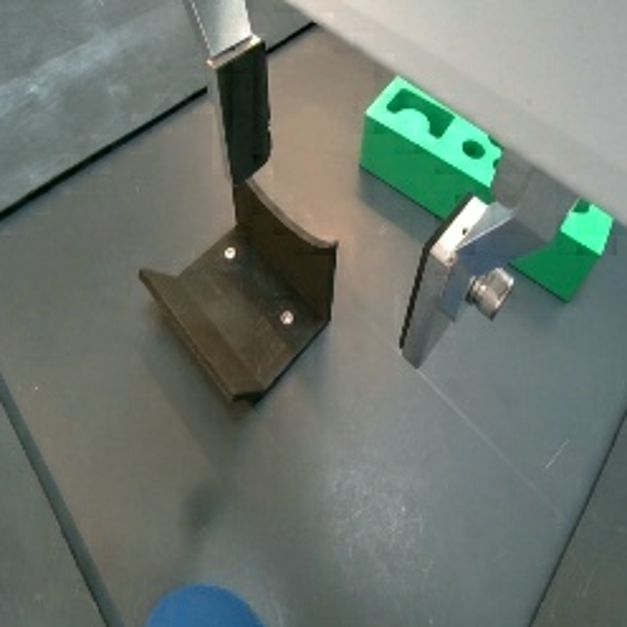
Going by depth from the camera, is the surface at [405, 519] the nearer one relative to the surface at [94, 319]? Yes.
What's the depth to the surface at [360, 567]? Reply in plain English. 26.1 centimetres, roughly.
Looking at this photo, what's the depth of the surface at [163, 130]? Reply in plain English. Looks like 45.4 centimetres.
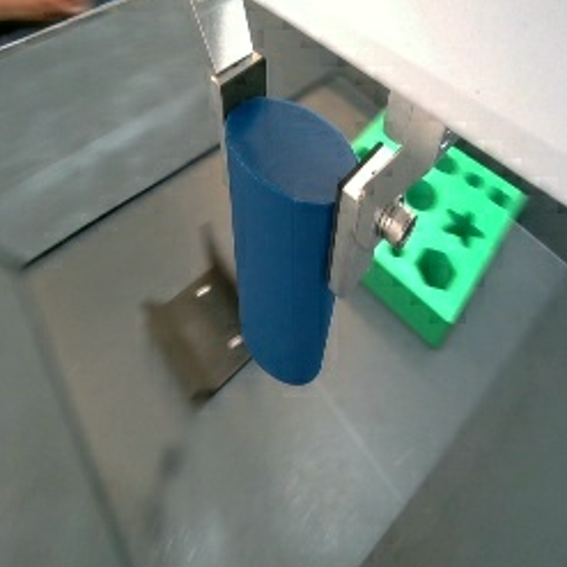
What's the depth to the surface at [545, 221]? Reply in plain English. 54.1 centimetres, roughly.
Looking at this photo, what's the depth of the surface at [538, 366]? Reply in plain English. Looks like 42.6 centimetres.
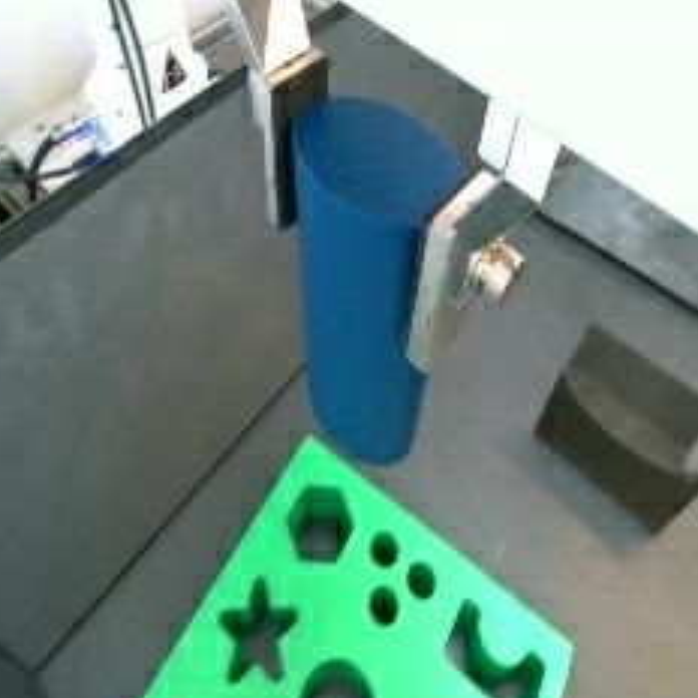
What's the depth to the surface at [506, 666]? Reply in plain English. 32.1 centimetres, roughly.
Looking at this photo, what's the depth of the surface at [660, 684]? Reply in plain English. Looks like 36.3 centimetres.
